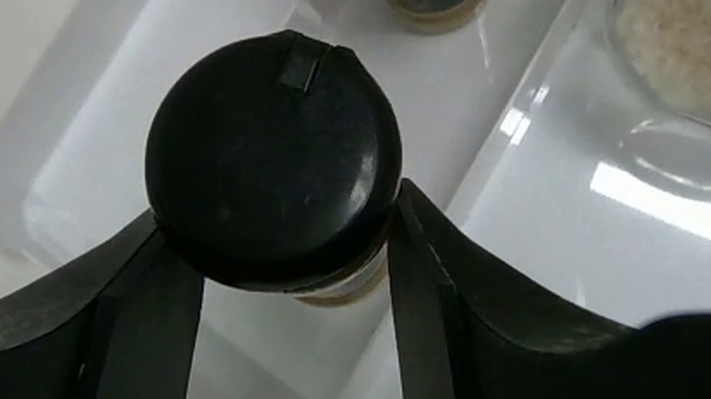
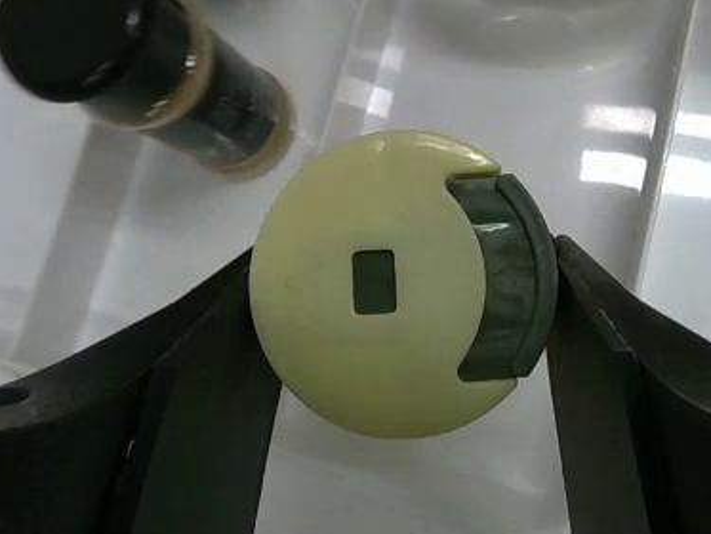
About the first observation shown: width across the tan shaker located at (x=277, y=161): 4 cm.
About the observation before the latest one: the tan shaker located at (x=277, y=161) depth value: 10 cm.
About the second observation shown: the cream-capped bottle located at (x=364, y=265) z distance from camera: 11 cm.
